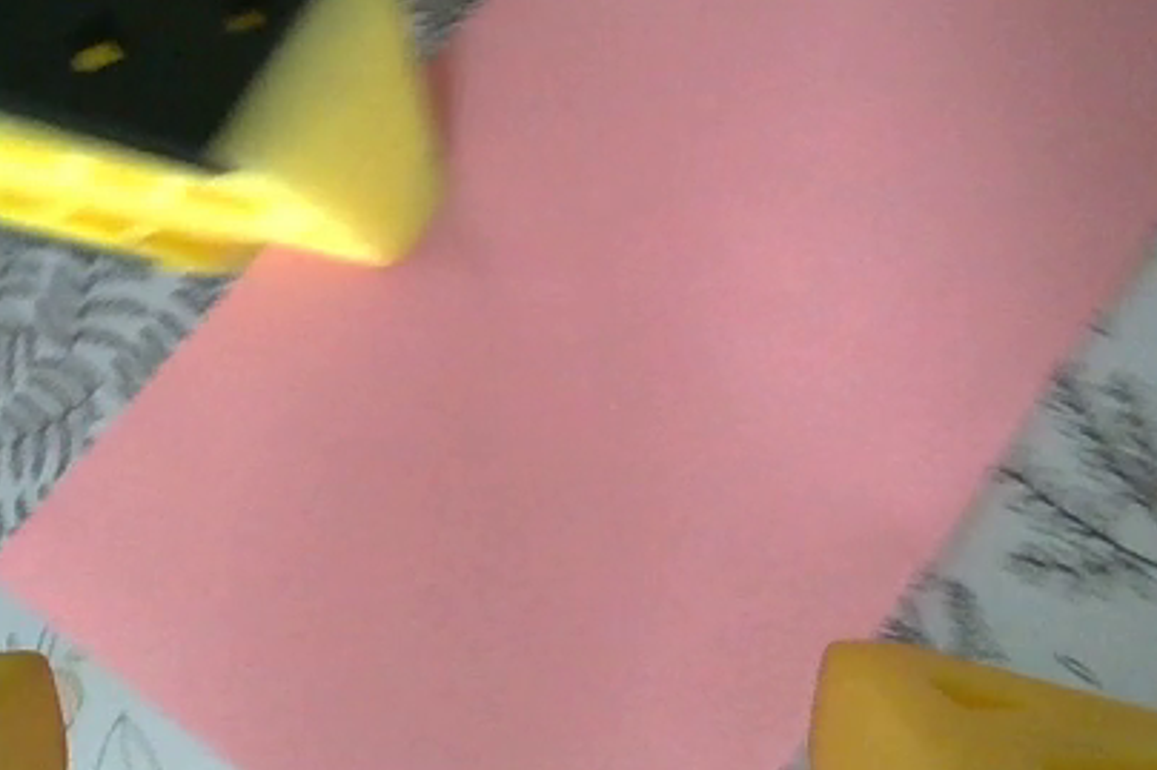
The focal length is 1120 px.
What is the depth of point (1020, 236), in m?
0.166
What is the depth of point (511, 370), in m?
0.151
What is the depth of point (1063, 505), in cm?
15.8
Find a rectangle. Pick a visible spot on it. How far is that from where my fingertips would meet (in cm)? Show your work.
Where the fingertips would meet: at (437, 702), depth ≈ 9.3 cm
Rectangle: at (728, 307), depth ≈ 15.9 cm
Forward = object depth - fingertip depth = 15.9 - 9.3 = 6.6 cm
Right of the fingertips ≈ 4.2 cm
Down from the fingertips ≈ -3.1 cm
Distance = √(forward² + right² + down²) = √(6.6² + 4.2² + (-3.1)²) = 8.4 cm
